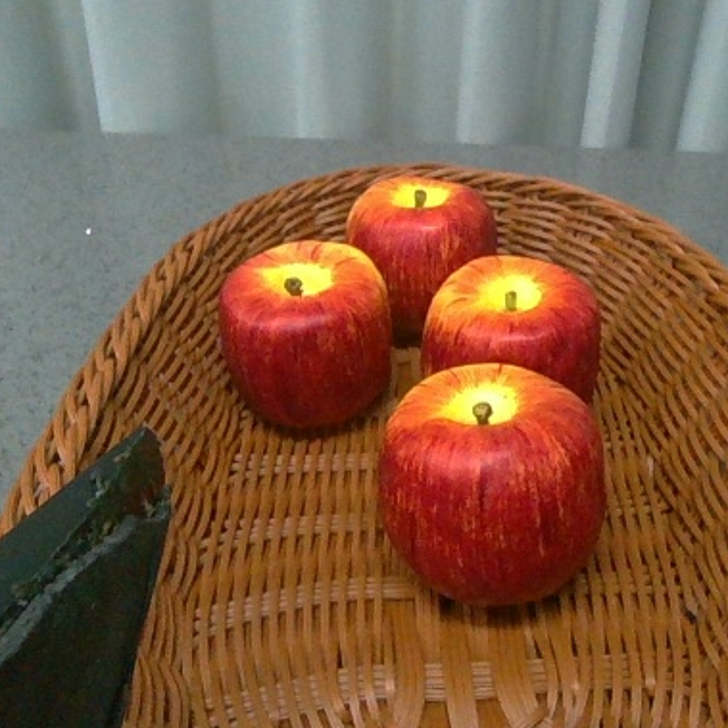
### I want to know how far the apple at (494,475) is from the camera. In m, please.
0.212 m.

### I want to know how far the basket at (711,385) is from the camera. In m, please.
0.284 m.

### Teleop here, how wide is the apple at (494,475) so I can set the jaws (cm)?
6.6 cm.

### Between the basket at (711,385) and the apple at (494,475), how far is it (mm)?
116 mm.

